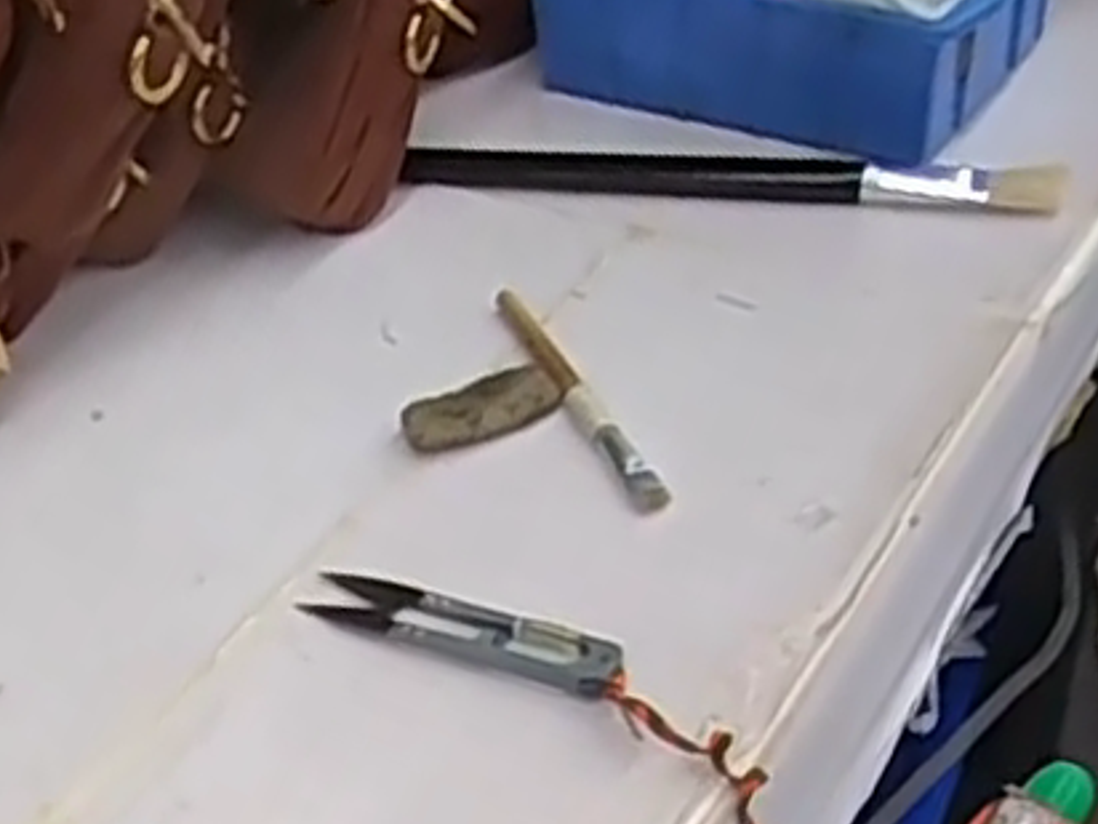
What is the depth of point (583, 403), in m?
0.547
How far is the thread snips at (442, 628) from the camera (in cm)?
47.5
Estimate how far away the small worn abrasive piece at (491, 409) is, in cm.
54.7
